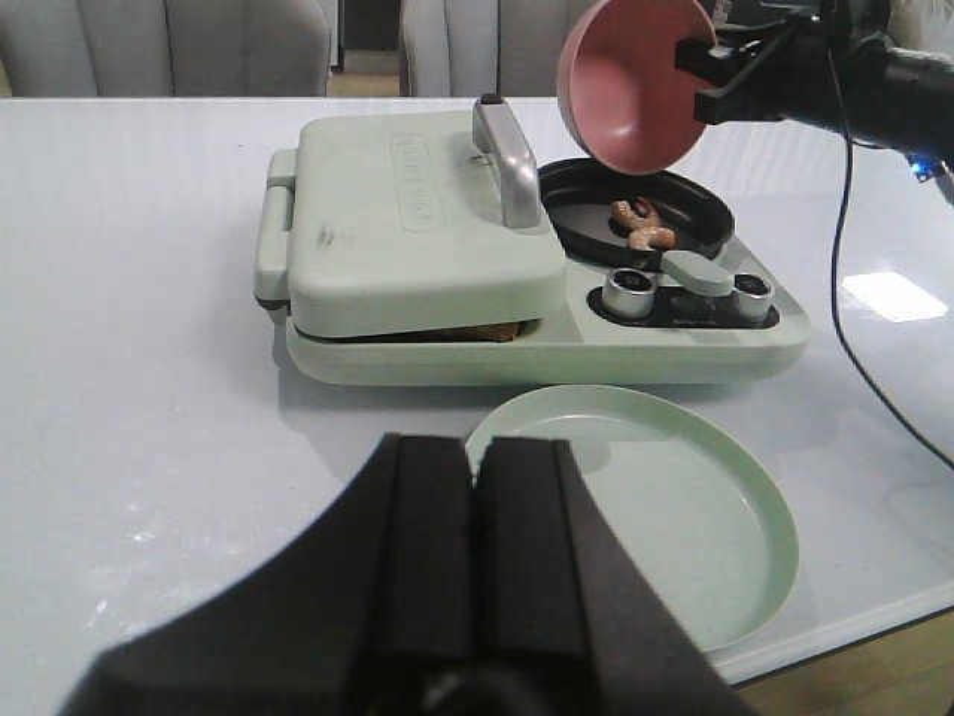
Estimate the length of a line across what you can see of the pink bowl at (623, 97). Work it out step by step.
True size ≈ 11.2 cm
Edges: (558, 87), (707, 87)
Size in the image = 707 − 558 = 149 px
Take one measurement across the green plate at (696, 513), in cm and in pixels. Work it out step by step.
True size ≈ 17.5 cm
Edges: (526, 394), (786, 599)
Size in the image = √((786 − 526)² + (599 − 394)²) = 331 px
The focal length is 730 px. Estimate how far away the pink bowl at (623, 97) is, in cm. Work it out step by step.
Distance from the camera = focal length × true size / size in the image = 730 × 11.2 / 149 = 54.9 cm
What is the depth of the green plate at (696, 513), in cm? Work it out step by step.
Distance from the camera = focal length × true size / size in the image = 730 × 17.5 / 331 = 38.6 cm
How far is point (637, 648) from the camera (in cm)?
7.1
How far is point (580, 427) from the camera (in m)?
0.45
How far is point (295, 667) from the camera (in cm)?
6.3
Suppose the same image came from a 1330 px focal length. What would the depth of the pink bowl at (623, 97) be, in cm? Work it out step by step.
Distance from the camera = focal length × true size / size in the image = 1330 × 11.2 / 149 = 100.0 cm
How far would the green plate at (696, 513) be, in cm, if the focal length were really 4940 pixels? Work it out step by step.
Distance from the camera = focal length × true size / size in the image = 4940 × 17.5 / 331 = 261.2 cm
